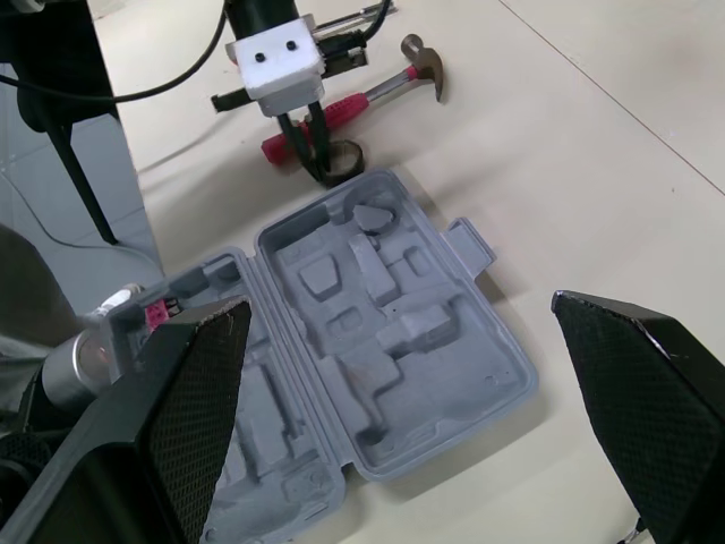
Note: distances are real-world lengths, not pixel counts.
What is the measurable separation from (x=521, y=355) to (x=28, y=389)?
1.457 ft

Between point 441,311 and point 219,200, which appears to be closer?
point 441,311

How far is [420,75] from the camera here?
0.398 m

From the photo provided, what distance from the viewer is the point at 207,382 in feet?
0.247

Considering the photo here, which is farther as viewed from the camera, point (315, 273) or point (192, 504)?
point (315, 273)

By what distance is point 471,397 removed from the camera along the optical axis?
266mm

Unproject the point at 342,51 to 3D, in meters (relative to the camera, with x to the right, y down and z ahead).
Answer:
(-0.013, -0.139, 0.280)

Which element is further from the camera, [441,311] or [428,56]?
[428,56]

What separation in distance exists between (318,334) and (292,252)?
0.239 ft

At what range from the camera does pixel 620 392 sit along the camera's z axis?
7.8 cm

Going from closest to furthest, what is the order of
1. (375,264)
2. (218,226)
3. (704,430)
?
(704,430) → (375,264) → (218,226)

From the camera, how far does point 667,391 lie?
0.215 ft

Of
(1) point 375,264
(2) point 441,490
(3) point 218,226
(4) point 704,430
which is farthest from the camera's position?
(3) point 218,226

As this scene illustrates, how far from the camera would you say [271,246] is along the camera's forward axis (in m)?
0.344

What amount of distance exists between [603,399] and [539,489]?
19.2 centimetres

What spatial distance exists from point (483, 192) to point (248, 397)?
0.741 feet

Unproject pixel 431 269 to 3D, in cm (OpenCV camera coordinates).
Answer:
(4.7, -0.1, 30.7)

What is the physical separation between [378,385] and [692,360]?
0.744ft

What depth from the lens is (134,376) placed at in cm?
6.5

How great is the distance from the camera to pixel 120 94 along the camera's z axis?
0.485m

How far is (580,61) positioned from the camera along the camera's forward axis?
15.01 inches

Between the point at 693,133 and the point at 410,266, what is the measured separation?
23.8 cm

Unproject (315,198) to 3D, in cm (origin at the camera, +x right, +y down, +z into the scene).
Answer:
(-3.7, -5.6, 34.2)
